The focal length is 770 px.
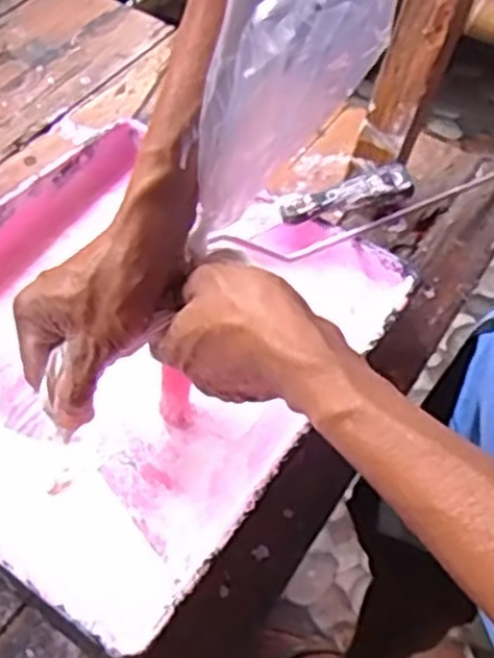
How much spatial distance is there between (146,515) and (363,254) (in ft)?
0.842

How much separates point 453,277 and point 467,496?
1.356 feet

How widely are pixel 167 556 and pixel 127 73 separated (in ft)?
1.683

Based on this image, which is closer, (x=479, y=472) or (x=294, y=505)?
(x=479, y=472)

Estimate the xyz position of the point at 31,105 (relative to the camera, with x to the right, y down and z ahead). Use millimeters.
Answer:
(-209, -216, 723)

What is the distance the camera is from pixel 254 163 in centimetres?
38.0

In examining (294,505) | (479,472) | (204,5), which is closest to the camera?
(479,472)

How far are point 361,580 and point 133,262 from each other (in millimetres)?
992

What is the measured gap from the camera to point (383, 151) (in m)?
0.638

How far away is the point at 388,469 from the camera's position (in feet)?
0.956

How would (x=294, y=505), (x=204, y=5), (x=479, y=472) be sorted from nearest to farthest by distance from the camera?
(x=479, y=472) < (x=204, y=5) < (x=294, y=505)

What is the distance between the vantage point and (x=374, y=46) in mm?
357

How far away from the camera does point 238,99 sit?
0.355 meters

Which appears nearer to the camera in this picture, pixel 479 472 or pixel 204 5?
pixel 479 472

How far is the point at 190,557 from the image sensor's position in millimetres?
455

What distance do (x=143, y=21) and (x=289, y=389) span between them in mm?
631

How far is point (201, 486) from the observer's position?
47.3 centimetres

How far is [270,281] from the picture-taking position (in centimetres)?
36.2

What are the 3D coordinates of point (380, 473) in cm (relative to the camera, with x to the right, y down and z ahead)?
(4.8, 5.3, 29.4)

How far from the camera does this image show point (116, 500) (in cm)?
47.3

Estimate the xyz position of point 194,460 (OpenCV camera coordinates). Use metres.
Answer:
(-0.035, 0.084, 0.485)

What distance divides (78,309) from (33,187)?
0.727ft
